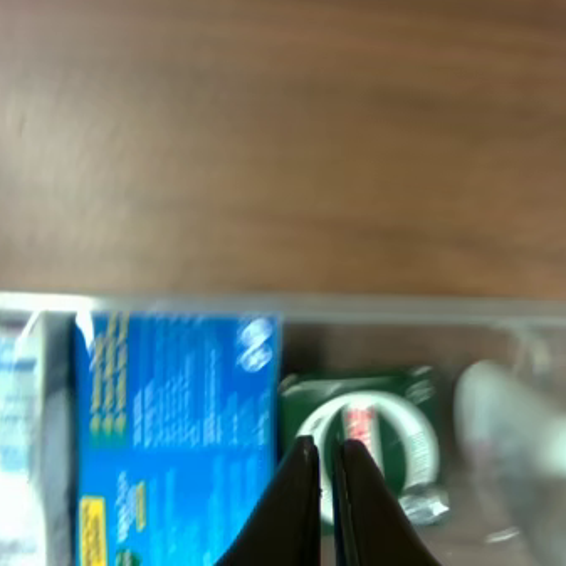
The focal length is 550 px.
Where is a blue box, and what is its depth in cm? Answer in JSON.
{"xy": [173, 370], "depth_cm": 21.1}
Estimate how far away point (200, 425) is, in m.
0.21
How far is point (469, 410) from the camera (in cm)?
23.8
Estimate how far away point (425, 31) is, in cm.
24.3
